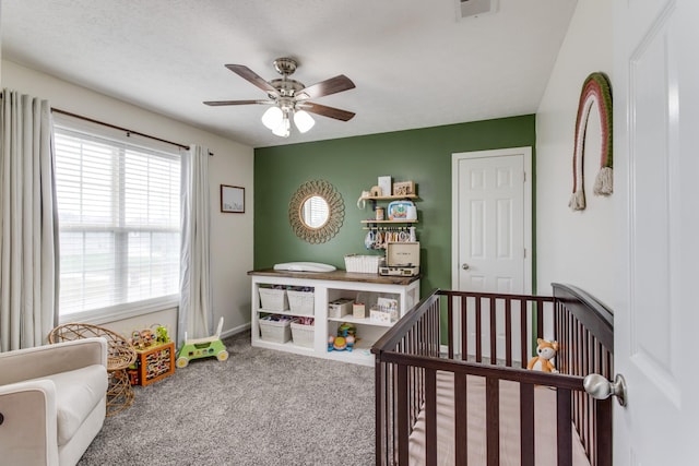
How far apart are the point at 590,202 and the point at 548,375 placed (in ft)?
2.90

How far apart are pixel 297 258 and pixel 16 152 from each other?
8.76 ft

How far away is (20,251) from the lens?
2158mm

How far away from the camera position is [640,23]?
639 millimetres

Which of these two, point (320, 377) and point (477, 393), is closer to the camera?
point (477, 393)

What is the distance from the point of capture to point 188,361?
313cm

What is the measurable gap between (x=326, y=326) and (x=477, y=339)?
1.66 metres

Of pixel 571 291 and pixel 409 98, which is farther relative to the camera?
pixel 409 98

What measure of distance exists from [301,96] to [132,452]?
2328mm

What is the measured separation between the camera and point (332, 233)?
13.1ft

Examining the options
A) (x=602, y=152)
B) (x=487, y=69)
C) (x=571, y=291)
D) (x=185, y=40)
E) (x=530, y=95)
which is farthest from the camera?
(x=530, y=95)

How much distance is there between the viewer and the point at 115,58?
2.14 m

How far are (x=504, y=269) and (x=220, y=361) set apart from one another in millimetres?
2893

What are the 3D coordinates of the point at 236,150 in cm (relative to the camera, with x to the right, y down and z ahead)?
(-143, -105, 418)

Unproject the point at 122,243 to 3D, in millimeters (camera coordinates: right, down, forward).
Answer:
(-2030, 98, 2971)

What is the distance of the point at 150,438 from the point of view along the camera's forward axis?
201 centimetres

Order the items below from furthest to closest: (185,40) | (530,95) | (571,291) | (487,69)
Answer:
(530,95) → (487,69) → (185,40) → (571,291)

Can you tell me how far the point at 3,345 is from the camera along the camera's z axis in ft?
6.84

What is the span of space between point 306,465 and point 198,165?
294 cm

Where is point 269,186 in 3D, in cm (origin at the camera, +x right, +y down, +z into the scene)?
(-106, -62, 437)

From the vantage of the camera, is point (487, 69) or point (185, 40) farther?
point (487, 69)

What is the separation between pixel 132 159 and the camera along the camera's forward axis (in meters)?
3.03

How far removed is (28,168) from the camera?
2.21m
